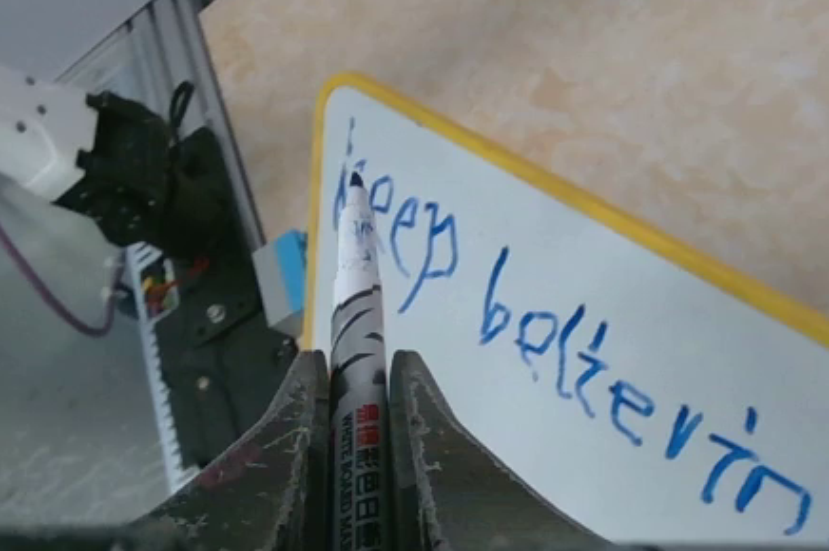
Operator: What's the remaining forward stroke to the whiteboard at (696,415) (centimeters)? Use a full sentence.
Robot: Measured along the approach axis, the fingertips are short of the whiteboard at (696,415) by 5.0 centimeters.
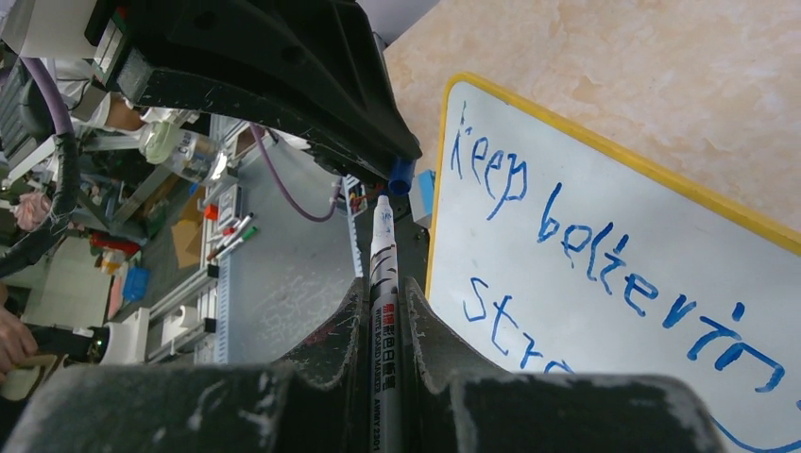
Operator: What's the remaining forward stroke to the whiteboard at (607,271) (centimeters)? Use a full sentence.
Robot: Measured along the approach axis, the fingertips are short of the whiteboard at (607,271) by 4.8 centimeters.
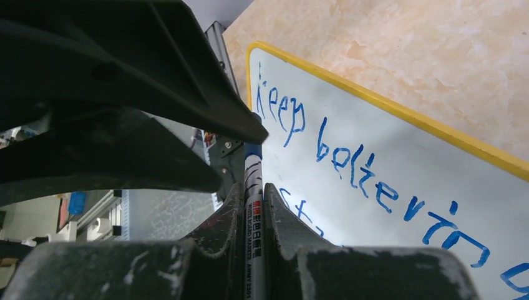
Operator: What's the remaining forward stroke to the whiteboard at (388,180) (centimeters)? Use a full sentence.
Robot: Measured along the approach axis, the fingertips are short of the whiteboard at (388,180) by 2.2 centimeters.
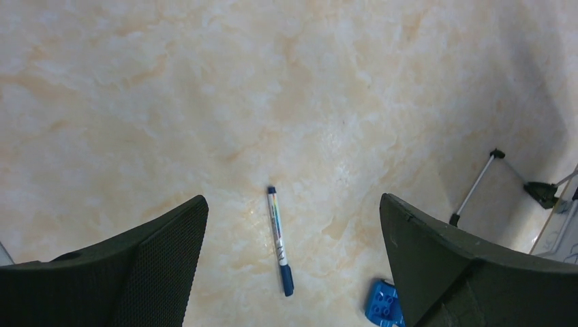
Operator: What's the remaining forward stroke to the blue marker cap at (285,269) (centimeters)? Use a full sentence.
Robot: Measured along the approach axis, the fingertips are short of the blue marker cap at (285,269) by 5.8 centimeters.
